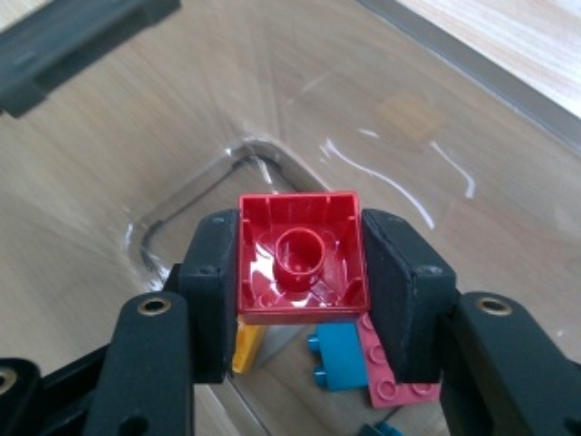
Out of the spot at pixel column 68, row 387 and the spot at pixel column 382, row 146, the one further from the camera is the spot at pixel column 382, row 146.
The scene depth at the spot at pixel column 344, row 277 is 10.3cm.
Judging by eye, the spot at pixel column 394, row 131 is 25.9cm from the camera.
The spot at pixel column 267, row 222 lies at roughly 11.3cm from the camera.
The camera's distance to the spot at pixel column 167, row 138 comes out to 27.3cm.
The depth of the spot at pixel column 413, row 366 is 7.8cm.
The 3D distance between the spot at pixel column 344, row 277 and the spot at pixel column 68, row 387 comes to 6.6cm.
